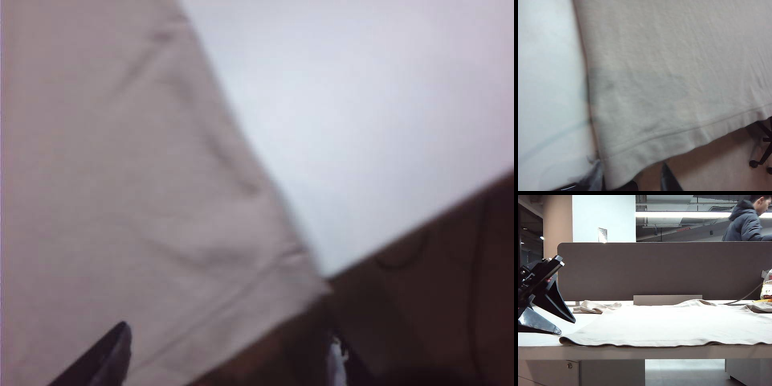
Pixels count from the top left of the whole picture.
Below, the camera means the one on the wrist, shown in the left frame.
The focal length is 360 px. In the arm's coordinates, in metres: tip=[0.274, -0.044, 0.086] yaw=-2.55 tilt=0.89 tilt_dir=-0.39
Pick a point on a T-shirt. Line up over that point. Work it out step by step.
T-shirt: at (122, 201)
Going straight down, the gripper lands at: (485, 264)
Gap right in the picture ≈ -0.128 m
Gap up in the picture ≈ 0.048 m
Picture right, in the arm's axes = (cos(yaw), sin(yaw)) = (cos(-2.55), sin(-2.55)) = (-0.830, -0.558)
Picture up, in the arm's axes = (-sin(yaw), cos(yaw)) = (0.558, -0.830)
Move = gap right × picture right + gap up × picture up = -0.128 × (-0.830, -0.558) + 0.048 × (0.558, -0.830) = (0.133, 0.032) m
New position = tip + move = (0.274, -0.044) + (0.133, 0.032) = (0.407, -0.012) m
Distance to move = √(0.133² + 0.032²) = 0.137 m
Lined up before the move (within 0.02 m)? 0.137 ≥ 0.02, so no
